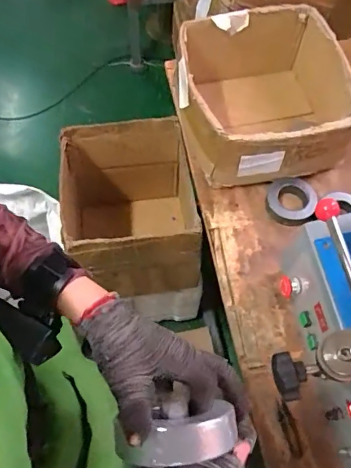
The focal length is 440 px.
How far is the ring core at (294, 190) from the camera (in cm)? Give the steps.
Edge pixels: (265, 201), (318, 201)
Actual size ≈ 11.3 cm
Size in pixels = 318 − 265 = 53 px
Distance = focal length × actual size ÷ size in pixels = 440 × 11.3 ÷ 53 = 93.8 cm
